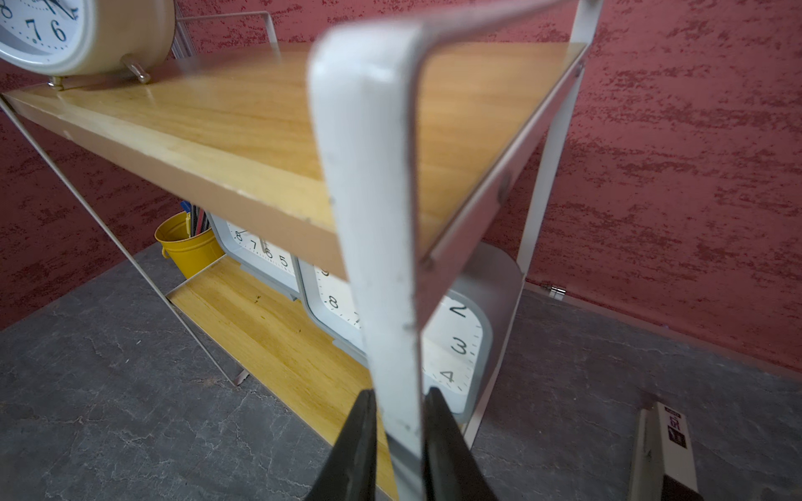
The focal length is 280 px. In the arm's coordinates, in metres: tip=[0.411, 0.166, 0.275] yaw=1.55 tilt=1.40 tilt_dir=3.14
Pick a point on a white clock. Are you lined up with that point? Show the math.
White clock: pixel (65, 26)
Going straight down, the gripper lands: below the image
Gap right in the image ≈ -0.152 m
Gap up in the image ≈ 0.116 m
Image right, in the arm's axes = (cos(yaw), sin(yaw)) = (cos(1.55), sin(1.55)) = (0.021, 1.000)
Image up, in the arm's axes = (-sin(yaw), cos(yaw)) = (-1.000, 0.021)
Move = gap right × image right + gap up × image up = -0.152 × (0.021, 1.000) + 0.116 × (-1.000, 0.021) = (-0.119, -0.150) m
Target = tip + move = (0.411, 0.166) + (-0.119, -0.150) = (0.292, 0.016) m
Distance to move = √((-0.119)² + (-0.150)²) = 0.191 m
Lined up (within 0.02 m)? 0.191 ≥ 0.02, so no
